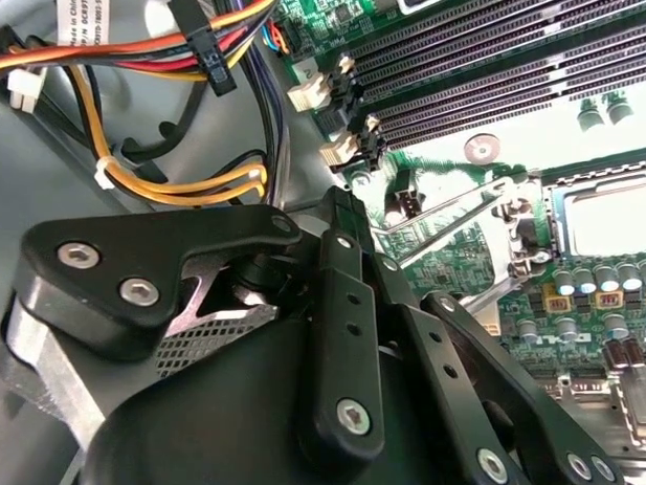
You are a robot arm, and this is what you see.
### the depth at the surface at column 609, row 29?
around 10.4 cm

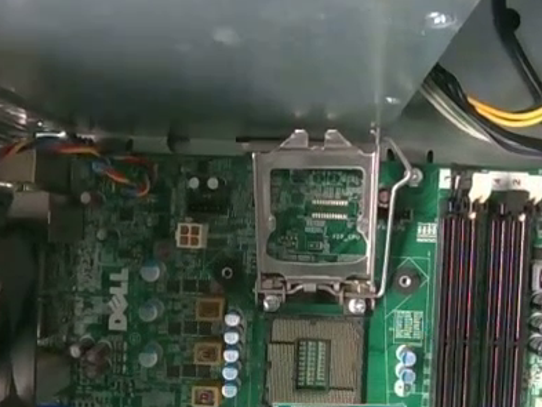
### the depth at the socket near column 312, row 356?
around 22.2 cm

